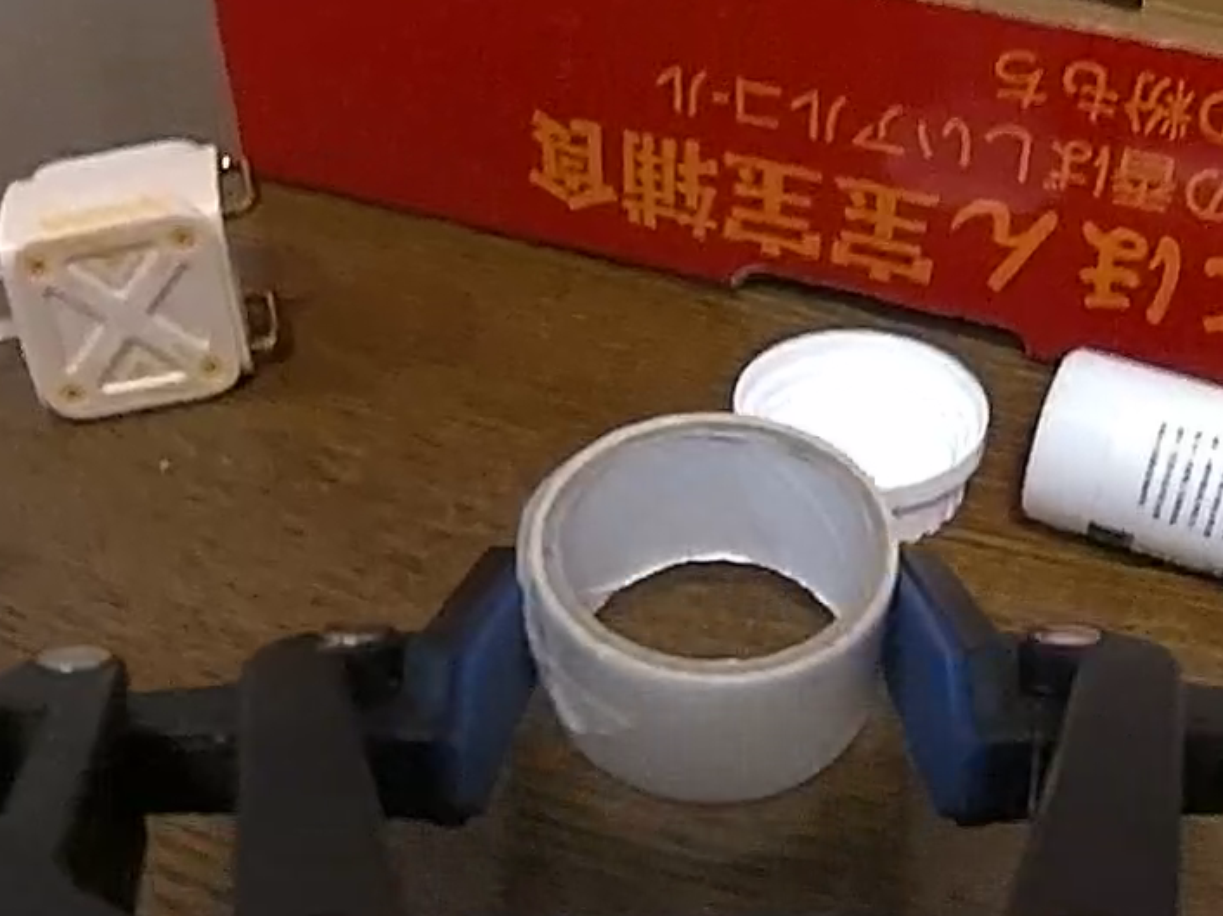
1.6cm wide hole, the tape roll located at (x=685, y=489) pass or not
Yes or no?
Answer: No
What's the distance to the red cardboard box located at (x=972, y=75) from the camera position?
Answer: 21.6cm
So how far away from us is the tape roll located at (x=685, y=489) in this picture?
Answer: 15.6cm
